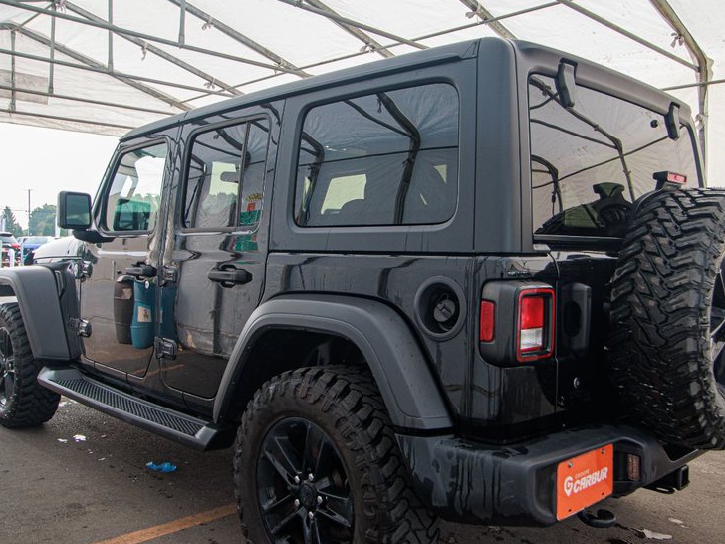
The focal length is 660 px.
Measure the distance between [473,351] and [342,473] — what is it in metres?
0.67

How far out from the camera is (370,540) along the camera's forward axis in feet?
6.69

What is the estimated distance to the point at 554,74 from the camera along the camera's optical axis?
2.26 metres

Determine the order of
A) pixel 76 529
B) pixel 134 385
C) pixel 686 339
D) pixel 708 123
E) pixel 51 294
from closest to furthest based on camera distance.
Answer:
pixel 686 339
pixel 76 529
pixel 134 385
pixel 51 294
pixel 708 123

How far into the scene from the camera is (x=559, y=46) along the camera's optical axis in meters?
7.06

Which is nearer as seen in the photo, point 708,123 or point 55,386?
point 55,386

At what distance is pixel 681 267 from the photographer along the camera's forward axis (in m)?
2.05

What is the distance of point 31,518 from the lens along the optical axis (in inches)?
121

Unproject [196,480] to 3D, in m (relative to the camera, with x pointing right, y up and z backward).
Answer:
(-0.90, -1.14, -3.63)

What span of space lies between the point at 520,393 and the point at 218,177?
71.6 inches

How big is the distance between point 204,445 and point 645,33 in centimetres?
561

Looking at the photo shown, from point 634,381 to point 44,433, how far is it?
3.85 meters

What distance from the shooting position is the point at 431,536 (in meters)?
2.11

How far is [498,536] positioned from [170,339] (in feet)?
5.89

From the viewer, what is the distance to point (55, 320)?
164 inches

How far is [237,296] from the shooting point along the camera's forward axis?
283 cm

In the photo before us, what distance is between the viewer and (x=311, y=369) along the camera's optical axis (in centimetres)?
235

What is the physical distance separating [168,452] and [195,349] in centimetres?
132

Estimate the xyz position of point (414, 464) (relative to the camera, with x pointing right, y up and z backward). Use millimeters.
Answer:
(158, -584, -2008)

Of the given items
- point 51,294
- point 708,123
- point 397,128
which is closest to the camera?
point 397,128

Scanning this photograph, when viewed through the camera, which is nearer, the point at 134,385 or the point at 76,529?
the point at 76,529

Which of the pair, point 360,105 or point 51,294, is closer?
point 360,105

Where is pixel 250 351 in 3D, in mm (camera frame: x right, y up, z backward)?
(-434, -307, -2581)
